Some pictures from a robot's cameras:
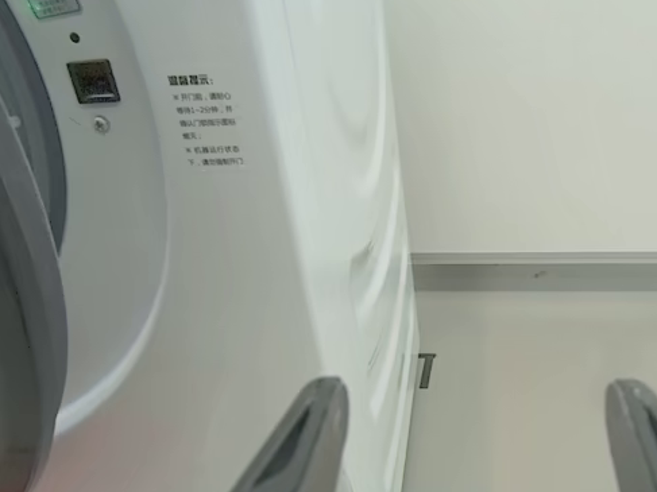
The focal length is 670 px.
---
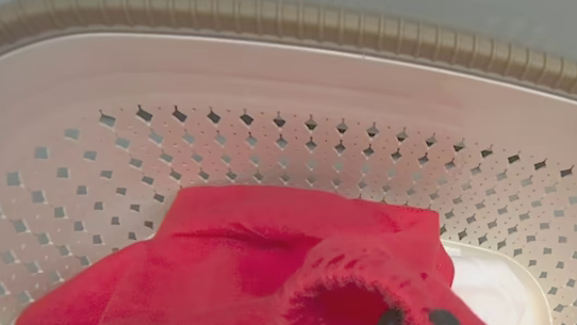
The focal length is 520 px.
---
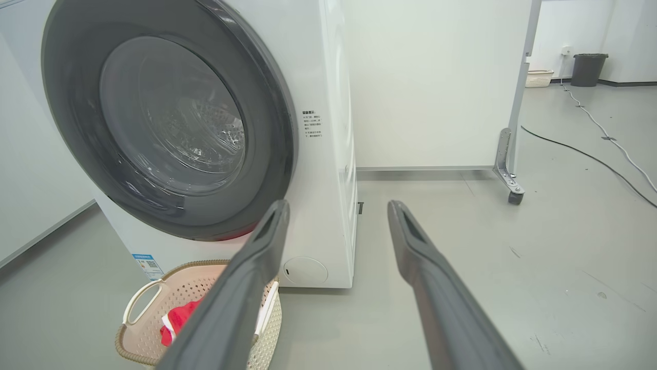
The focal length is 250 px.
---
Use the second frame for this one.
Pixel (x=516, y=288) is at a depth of 9.4 in.
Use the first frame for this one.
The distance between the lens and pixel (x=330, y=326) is 16.5 in.
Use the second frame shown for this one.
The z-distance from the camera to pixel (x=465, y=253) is 9.7 in.
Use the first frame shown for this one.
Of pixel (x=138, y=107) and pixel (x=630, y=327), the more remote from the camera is pixel (x=630, y=327).
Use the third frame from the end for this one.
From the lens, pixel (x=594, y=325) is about 37.5 in away.
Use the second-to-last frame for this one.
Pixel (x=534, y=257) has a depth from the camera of 9.0 in.
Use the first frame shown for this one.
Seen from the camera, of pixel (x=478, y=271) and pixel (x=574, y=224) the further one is pixel (x=478, y=271).
